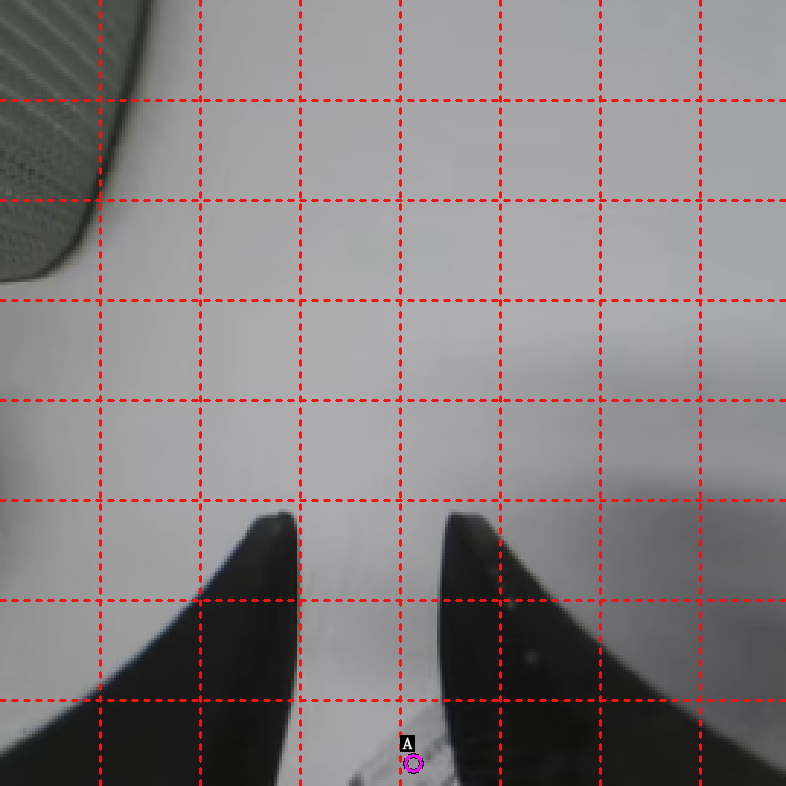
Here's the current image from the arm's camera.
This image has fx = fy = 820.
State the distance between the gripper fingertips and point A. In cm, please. 11.6 centimetres
